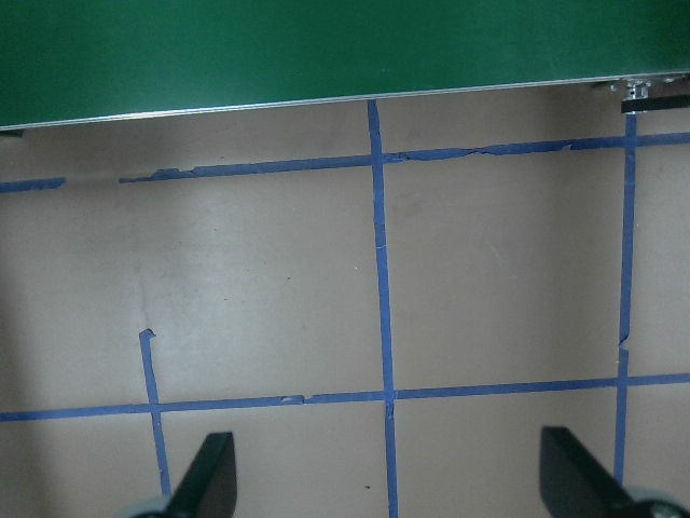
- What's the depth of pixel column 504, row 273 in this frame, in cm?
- 49.2 centimeters
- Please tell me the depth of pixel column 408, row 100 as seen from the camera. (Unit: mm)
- 465 millimeters
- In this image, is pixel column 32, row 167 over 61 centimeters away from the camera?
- no
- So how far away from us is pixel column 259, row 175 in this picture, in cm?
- 47.9 centimeters
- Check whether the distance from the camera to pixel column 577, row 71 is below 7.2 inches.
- no
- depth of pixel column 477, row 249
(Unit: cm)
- 48.8 centimeters
